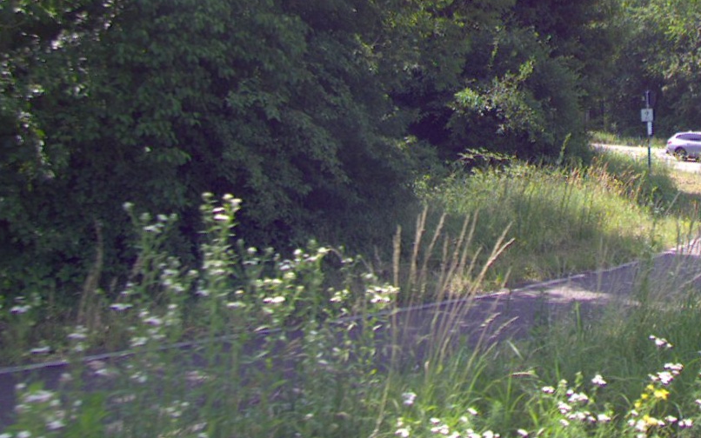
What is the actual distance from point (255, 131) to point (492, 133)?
9717mm

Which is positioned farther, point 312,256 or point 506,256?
point 506,256

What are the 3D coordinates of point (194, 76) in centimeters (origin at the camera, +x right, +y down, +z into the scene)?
(-151, -136, 858)

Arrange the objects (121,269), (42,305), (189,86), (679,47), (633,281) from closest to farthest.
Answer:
(42,305)
(189,86)
(121,269)
(633,281)
(679,47)

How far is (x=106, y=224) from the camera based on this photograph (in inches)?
339

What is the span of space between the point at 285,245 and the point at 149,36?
9.54 ft

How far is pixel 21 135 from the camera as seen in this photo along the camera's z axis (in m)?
8.34

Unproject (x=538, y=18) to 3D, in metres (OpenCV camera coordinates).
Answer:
(4.79, -4.89, 21.27)

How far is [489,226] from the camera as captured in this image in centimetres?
1191

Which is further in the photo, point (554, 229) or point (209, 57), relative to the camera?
point (554, 229)

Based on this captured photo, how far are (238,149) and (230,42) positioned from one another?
104 cm

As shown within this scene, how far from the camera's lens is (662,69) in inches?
2611

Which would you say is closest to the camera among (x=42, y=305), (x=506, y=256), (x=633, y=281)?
(x=42, y=305)

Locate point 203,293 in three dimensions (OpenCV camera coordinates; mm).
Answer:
(-1431, 694, 8785)

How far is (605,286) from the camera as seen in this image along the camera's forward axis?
388 inches

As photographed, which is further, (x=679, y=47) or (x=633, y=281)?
(x=679, y=47)

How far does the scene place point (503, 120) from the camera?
18.3 meters

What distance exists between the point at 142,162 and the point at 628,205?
1155cm

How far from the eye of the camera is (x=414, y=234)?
11115 millimetres

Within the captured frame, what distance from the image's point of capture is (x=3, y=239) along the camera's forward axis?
8677mm

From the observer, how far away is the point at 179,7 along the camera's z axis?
808 cm

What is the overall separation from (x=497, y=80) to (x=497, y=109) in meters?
0.66

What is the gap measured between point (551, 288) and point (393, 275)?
5.97ft
